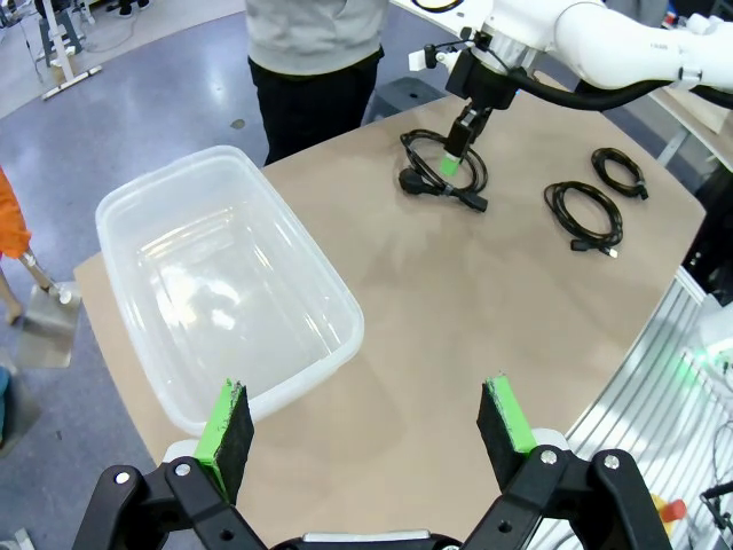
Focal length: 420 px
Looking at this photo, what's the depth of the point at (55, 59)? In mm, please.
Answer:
Approximately 2281 mm.
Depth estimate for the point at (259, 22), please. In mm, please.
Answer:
Approximately 710 mm.
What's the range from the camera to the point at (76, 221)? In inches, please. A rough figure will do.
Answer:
Approximately 64 in.
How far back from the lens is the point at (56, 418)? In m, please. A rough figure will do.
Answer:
Approximately 1.17 m.
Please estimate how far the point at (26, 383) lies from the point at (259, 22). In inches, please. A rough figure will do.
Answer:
Approximately 60 in.
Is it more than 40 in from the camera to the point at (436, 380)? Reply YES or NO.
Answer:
NO.
